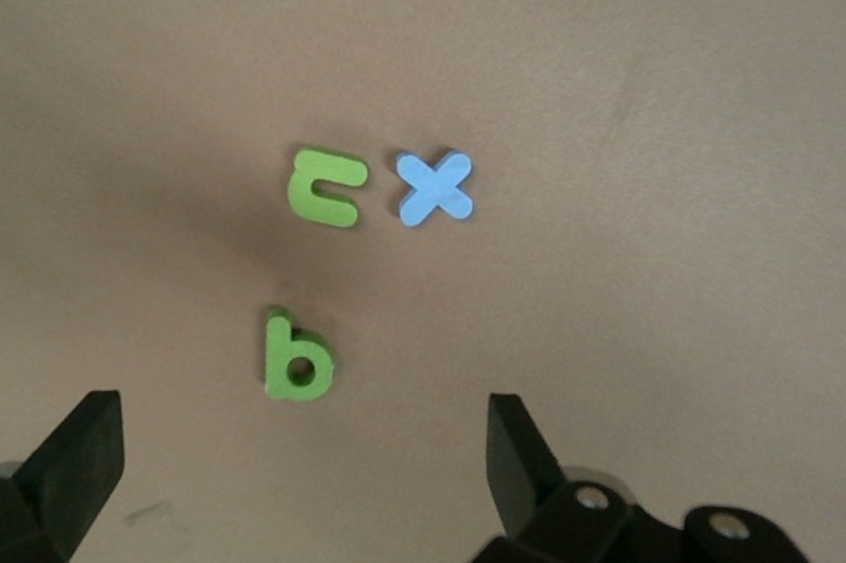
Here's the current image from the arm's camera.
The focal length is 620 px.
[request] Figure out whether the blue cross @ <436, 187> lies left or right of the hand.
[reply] right
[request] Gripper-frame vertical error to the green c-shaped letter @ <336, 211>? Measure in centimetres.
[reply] 5.3 up
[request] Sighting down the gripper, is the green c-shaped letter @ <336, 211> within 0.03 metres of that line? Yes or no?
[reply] no
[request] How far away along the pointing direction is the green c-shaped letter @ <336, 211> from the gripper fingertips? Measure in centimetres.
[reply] 4.6
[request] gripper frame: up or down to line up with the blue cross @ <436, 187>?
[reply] up
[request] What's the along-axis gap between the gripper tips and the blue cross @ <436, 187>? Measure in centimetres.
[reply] 4.5
